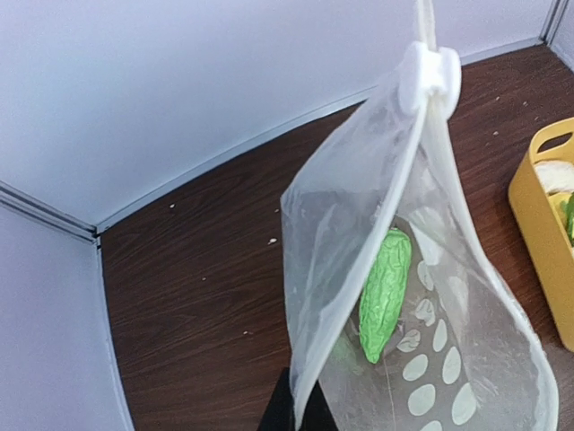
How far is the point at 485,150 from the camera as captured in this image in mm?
411

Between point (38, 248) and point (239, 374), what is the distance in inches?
18.23

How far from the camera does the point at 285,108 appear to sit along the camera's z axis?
1.638 feet

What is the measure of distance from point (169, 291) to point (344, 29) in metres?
0.508

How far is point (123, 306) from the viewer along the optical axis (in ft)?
1.599

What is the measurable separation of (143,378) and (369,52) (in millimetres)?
676

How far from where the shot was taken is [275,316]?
0.414 meters

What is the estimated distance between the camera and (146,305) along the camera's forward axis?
0.474 m

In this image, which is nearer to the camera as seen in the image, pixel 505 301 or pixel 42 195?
pixel 505 301

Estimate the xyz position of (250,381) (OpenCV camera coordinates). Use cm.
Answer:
(-6.3, 22.4, 39.1)

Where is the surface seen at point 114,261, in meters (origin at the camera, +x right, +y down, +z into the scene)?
(-0.360, 0.074, 0.528)

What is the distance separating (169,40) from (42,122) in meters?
0.238

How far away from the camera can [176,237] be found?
0.503 meters

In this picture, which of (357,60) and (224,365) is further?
(357,60)

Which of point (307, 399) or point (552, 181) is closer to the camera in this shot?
point (307, 399)

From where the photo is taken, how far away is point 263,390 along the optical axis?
0.382 metres

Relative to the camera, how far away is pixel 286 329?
403mm

